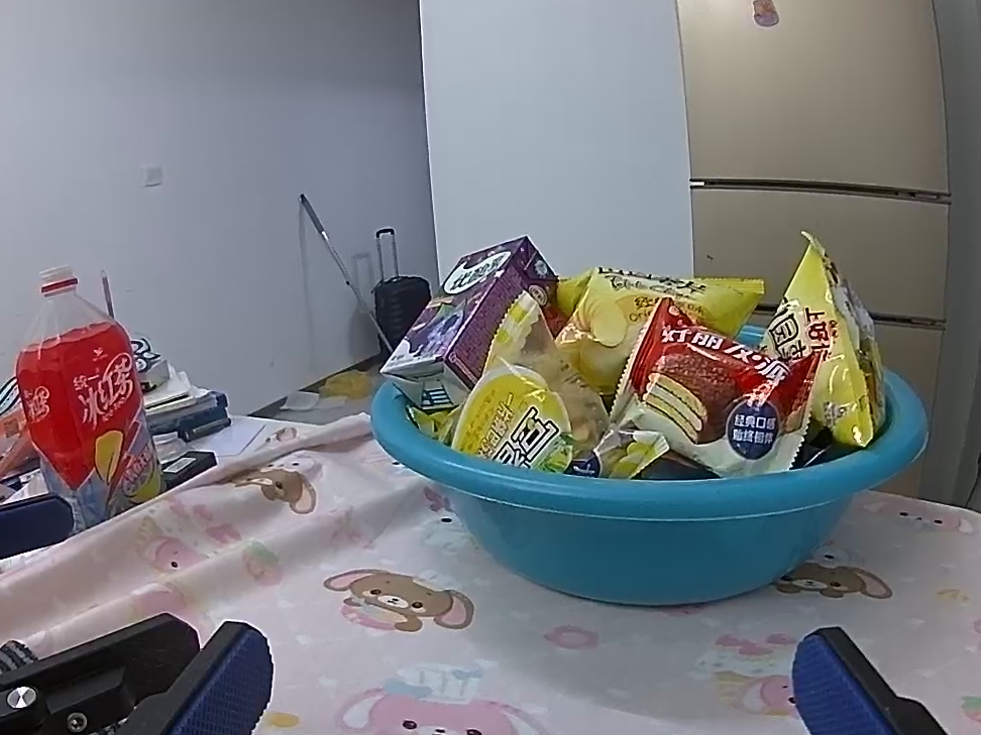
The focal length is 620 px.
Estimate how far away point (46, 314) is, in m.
0.34
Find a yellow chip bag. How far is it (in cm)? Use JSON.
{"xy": [824, 315], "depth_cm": 30.3}
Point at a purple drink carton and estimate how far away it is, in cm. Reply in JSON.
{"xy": [437, 365], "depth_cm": 33.9}
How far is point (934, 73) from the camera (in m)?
0.81
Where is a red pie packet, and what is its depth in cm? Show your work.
Pixel: (729, 406)
Endpoints: (694, 460), (737, 340)
Size in pixels = √((737 - 694)² + (460 - 340)²) = 127 px
True size ≈ 6.0 cm
Depth = focal length · true size / size in pixels = 620 · 6.0 / 127 = 29.3 cm
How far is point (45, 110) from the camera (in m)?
1.58
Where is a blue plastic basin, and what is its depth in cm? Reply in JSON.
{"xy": [622, 542], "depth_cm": 28.0}
